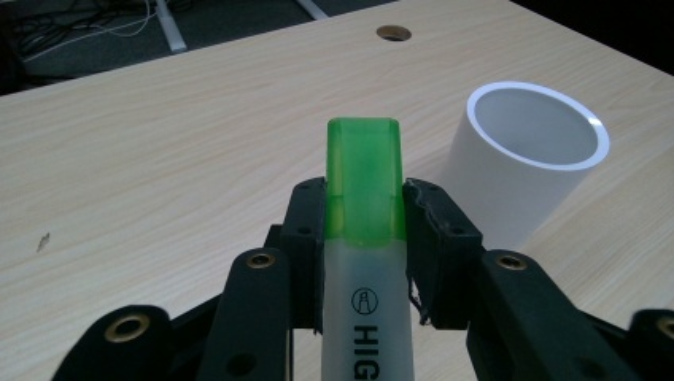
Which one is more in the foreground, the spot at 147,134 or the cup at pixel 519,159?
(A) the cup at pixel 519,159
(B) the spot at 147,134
(A) the cup at pixel 519,159
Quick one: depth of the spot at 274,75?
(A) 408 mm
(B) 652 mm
(A) 408 mm
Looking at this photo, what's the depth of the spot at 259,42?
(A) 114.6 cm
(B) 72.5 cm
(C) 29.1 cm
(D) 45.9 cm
(D) 45.9 cm
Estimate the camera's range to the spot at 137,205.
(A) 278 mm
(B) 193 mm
(A) 278 mm
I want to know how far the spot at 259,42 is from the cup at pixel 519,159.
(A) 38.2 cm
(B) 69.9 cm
(A) 38.2 cm
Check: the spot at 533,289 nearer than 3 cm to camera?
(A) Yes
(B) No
(B) No
